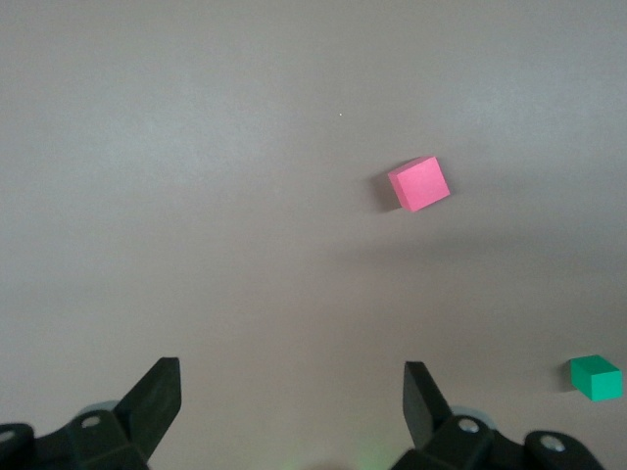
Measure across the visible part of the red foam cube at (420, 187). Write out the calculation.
Real span ≈ 6.7 cm
Edge pixels: (409, 161), (428, 204)
Span in pixels = √((428 − 409)² + (204 − 161)²) = 47 px
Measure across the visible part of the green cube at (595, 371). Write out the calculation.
Real span ≈ 7.2 cm
Edge pixels: (594, 355), (598, 399)
Span in pixels = √((598 − 594)² + (399 − 355)²) = 44 px
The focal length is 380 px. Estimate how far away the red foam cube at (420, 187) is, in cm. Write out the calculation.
Depth = focal length × real span / span in pixels = 380 × 6.7 / 47 = 54.2 cm
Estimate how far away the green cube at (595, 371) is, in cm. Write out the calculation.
Depth = focal length × real span / span in pixels = 380 × 7.2 / 44 = 62.2 cm
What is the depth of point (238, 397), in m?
0.663
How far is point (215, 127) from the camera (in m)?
0.568
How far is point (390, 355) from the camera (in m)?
0.650
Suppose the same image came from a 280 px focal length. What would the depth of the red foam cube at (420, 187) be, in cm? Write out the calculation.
Depth = focal length × real span / span in pixels = 280 × 6.7 / 47 = 39.9 cm
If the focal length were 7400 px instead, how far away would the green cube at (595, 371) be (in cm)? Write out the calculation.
Depth = focal length × real span / span in pixels = 7400 × 7.2 / 44 = 1210.9 cm
